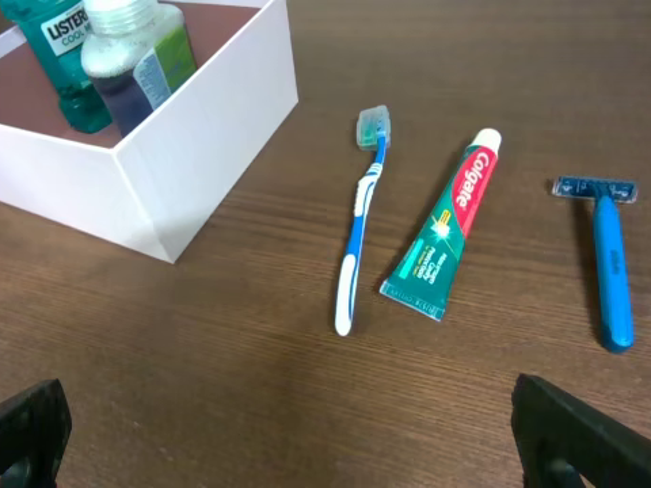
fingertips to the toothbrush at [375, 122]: 0.27 metres
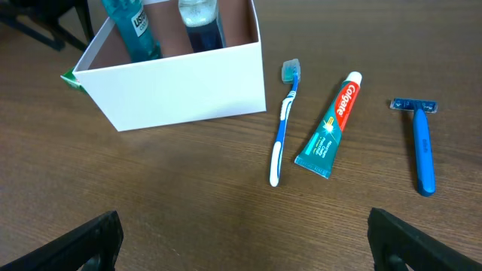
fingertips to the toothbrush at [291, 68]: 0.27 metres
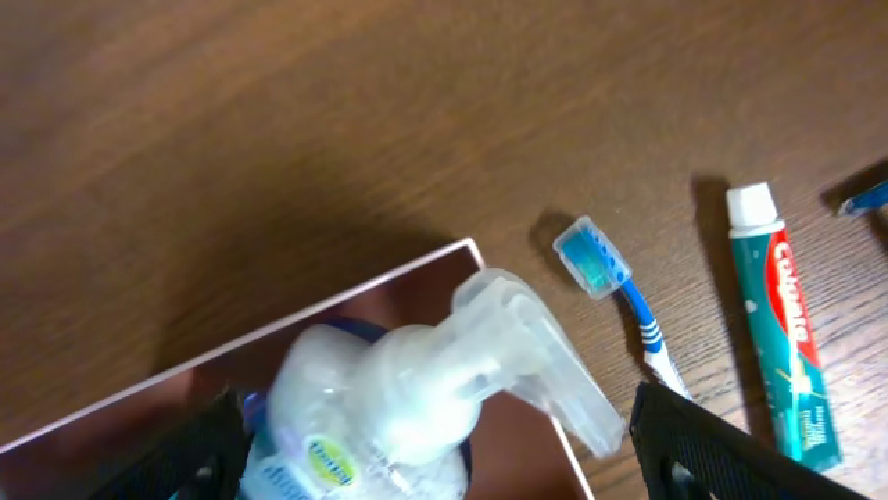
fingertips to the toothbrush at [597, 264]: 0.14 metres
